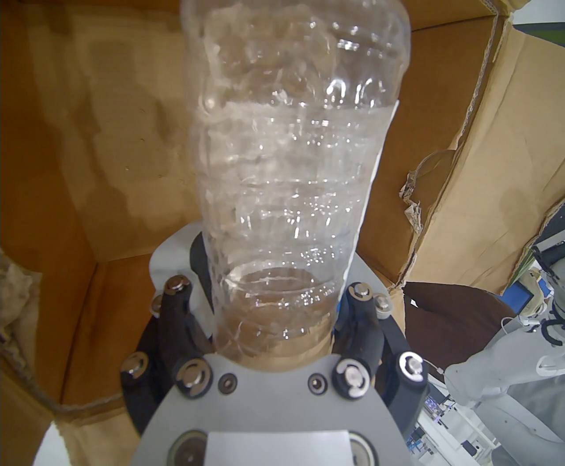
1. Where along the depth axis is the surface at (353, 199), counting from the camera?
0.08 m
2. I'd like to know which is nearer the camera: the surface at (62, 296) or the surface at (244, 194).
the surface at (244, 194)
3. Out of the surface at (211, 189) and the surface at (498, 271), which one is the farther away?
the surface at (498, 271)
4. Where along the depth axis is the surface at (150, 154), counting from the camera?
0.20 m
